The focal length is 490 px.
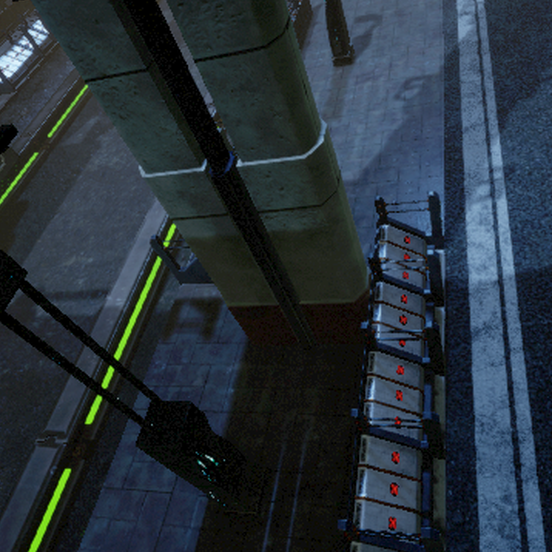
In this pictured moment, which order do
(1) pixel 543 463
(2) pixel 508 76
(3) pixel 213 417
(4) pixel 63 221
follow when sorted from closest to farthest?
(1) pixel 543 463 < (3) pixel 213 417 < (2) pixel 508 76 < (4) pixel 63 221

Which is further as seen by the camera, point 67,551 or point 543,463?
point 67,551

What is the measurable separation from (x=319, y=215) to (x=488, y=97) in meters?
7.20

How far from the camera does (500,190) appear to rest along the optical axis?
343 inches

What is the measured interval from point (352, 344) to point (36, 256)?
9982 mm

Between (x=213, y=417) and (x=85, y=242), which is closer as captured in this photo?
(x=213, y=417)

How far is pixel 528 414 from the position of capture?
6133mm

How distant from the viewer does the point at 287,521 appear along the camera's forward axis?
633 cm

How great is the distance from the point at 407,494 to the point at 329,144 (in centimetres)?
414

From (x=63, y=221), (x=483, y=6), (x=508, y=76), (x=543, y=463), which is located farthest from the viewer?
(x=63, y=221)

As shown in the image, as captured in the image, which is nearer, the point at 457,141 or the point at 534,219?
the point at 534,219

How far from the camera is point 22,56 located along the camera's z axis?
65.7 feet

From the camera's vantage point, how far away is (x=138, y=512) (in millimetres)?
7115

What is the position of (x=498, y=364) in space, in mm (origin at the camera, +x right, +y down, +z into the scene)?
(3174, 1260, 6682)

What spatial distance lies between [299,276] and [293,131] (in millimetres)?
2213

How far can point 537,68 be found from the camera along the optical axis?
10605 mm

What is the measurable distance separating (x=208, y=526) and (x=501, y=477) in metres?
3.88

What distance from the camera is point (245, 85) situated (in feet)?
14.9

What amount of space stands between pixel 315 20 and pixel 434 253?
11.6 meters

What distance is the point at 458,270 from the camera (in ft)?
26.0

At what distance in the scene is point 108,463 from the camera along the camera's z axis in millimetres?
8805

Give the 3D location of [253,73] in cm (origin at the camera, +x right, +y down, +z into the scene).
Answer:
(-17, -177, 442)

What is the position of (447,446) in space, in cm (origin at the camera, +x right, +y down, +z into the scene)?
(228, 224, 622)
